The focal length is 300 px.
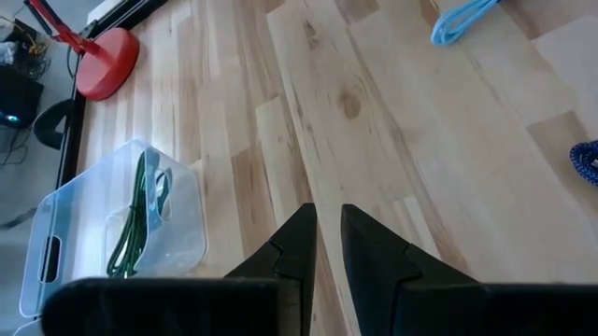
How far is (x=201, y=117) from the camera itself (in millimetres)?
414

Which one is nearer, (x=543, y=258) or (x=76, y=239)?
(x=543, y=258)

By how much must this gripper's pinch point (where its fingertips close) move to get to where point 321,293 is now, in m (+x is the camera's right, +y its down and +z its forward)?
(0.008, 0.087, 0.150)

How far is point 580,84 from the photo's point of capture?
8.81 inches

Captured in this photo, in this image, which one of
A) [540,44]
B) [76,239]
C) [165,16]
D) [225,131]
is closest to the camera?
[540,44]

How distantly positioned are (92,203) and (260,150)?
31.0 centimetres

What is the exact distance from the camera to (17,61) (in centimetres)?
345.5

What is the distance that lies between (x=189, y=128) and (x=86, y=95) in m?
0.300

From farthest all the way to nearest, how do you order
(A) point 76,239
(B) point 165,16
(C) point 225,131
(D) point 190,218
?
(B) point 165,16
(A) point 76,239
(C) point 225,131
(D) point 190,218

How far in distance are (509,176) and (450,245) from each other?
0.068 metres

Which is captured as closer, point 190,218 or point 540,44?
point 540,44

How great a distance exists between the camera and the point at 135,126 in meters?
0.484

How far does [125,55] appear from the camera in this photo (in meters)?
0.545

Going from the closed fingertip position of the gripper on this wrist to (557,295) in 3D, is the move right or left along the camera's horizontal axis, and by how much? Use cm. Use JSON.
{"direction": "right", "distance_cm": 1.9}

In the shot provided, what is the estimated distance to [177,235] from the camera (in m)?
0.310

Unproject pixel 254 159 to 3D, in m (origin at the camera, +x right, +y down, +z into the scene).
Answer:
(-0.053, -0.013, 0.345)

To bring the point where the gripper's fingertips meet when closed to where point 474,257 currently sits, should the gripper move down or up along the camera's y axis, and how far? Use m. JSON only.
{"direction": "down", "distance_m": 0.044}

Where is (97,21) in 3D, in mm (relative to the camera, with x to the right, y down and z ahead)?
(-445, -326, 655)

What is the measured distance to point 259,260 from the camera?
0.066 m

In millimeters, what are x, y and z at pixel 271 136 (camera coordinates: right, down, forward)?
(-34, -39, 345)

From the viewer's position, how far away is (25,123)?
313.5 cm

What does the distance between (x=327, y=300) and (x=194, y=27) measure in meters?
0.470

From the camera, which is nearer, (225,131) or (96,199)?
(225,131)

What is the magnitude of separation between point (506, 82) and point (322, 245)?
0.208 meters

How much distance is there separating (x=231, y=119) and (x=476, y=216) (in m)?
0.290

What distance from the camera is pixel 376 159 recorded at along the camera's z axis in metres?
0.278

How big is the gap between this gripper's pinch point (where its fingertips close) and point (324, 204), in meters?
0.178
